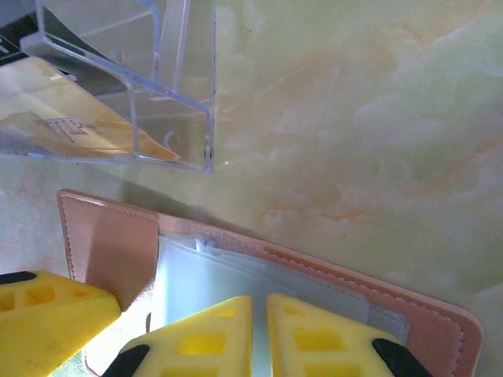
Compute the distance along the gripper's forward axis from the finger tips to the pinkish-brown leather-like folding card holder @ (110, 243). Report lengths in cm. 4.8 cm
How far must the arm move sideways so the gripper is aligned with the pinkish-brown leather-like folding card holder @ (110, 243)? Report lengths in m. left by 0.068 m
